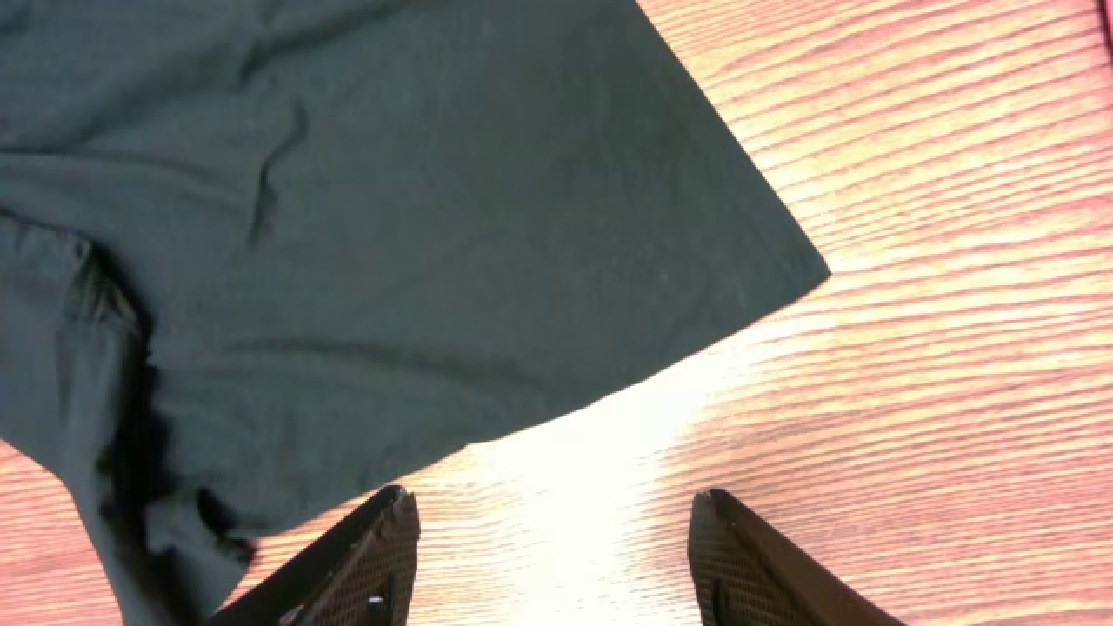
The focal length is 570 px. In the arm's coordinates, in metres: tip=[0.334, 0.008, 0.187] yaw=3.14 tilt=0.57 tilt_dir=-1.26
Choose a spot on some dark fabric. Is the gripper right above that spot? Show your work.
Dark fabric: pixel (388, 218)
Going straight down, the gripper lands at: (627, 422)
Error right in the image ≈ -0.138 m
Error up in the image ≈ 0.114 m
Image right, in the arm's axes = (cos(yaw), sin(yaw)) = (cos(3.14), sin(3.14)) = (-1.000, 0.002)
Image up, in the arm's axes = (-sin(yaw), cos(yaw)) = (-0.002, -1.000)
Move = error right · image right + error up · image up = -0.138 · (-1.000, 0.002) + 0.114 · (-0.002, -1.000) = (0.138, -0.114) m
New position = tip + move = (0.334, 0.008) + (0.138, -0.114) = (0.472, -0.106) m
Length of the move = √(0.138² + (-0.114)²) = 0.179 m
Lined up (within 0.02 m)? 0.179 ≥ 0.02, so no
